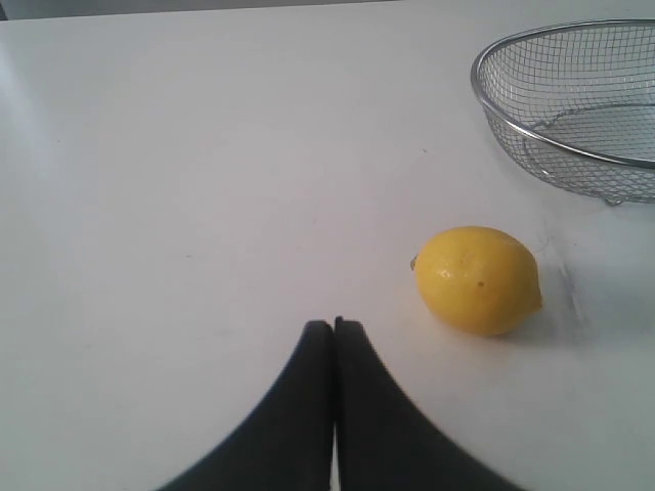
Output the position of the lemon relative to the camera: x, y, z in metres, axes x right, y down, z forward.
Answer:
(0.071, 0.027, 0.236)
